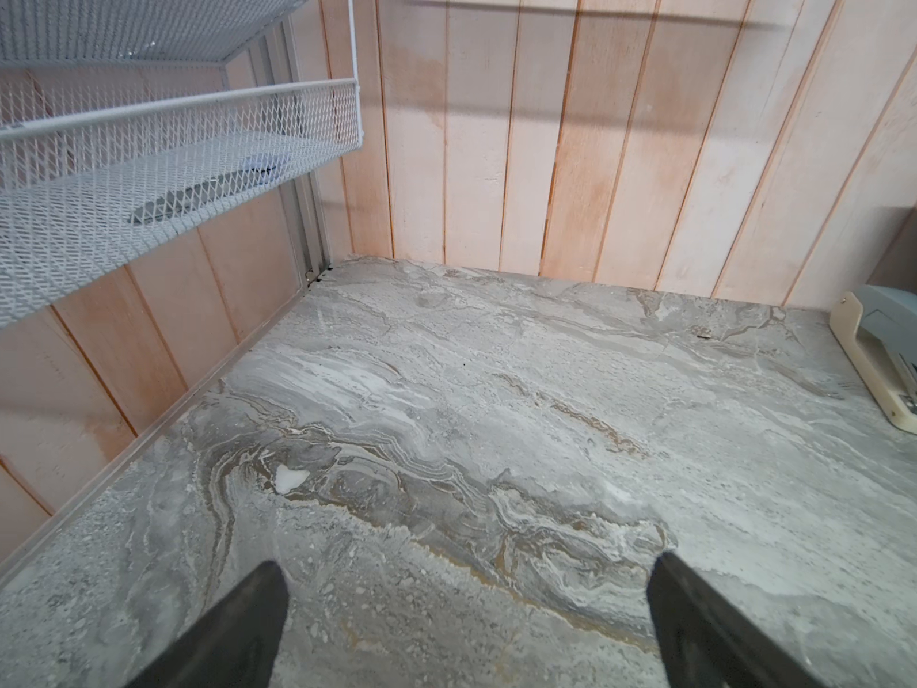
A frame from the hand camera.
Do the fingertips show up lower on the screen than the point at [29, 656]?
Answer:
No
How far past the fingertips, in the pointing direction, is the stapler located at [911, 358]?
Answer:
Around 19.0 cm
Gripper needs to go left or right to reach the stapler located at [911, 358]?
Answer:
Right
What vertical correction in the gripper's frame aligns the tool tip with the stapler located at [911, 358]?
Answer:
Down: 4.1 cm
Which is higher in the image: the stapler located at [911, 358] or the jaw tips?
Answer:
The stapler located at [911, 358]
